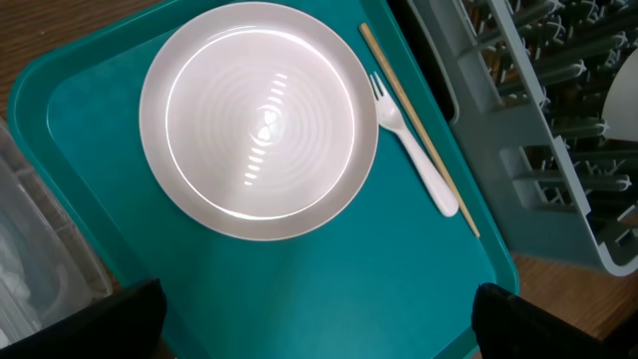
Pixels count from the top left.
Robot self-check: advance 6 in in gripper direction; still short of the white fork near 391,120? Yes
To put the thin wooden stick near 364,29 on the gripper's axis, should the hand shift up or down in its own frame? Up
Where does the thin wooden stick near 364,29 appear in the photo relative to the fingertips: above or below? Above
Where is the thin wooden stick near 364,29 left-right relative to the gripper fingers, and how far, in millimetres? 40 mm right
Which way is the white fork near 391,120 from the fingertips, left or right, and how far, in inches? 2.6 in right
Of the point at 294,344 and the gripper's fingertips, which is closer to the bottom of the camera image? The point at 294,344
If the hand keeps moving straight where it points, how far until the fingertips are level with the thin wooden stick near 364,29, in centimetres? About 24.9 cm
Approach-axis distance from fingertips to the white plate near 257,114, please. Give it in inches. About 7.6 in
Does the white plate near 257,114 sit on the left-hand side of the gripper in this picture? Yes
